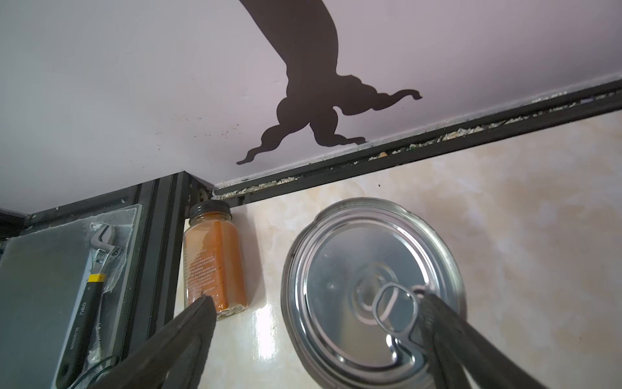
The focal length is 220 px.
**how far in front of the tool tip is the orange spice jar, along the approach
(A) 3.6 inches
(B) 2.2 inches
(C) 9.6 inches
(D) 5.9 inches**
A

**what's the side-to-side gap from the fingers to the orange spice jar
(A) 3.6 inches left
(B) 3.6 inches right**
A

